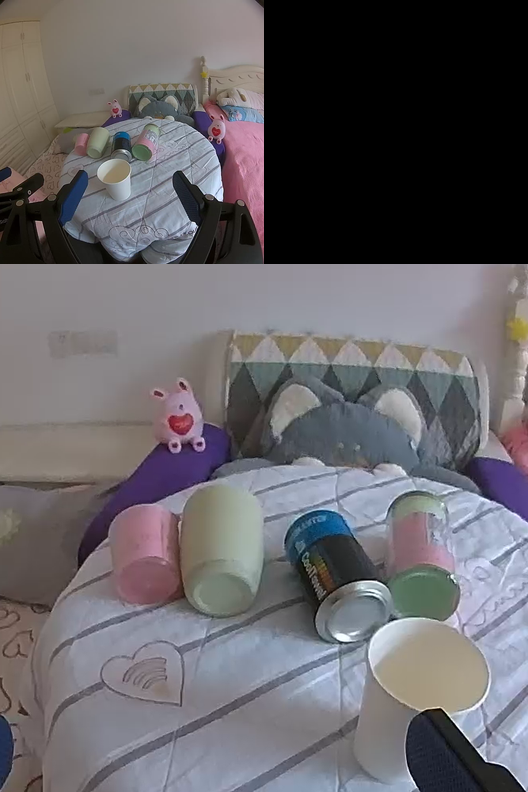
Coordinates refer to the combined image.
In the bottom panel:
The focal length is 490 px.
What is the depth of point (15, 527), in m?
1.122
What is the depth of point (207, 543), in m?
0.397
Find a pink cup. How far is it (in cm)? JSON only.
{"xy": [142, 553], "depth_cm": 40.3}
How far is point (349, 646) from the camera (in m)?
0.373
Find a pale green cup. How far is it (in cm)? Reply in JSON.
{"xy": [221, 553], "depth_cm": 38.7}
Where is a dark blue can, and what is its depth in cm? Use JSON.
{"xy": [333, 577], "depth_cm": 36.0}
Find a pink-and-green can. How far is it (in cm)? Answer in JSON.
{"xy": [423, 557], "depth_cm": 36.5}
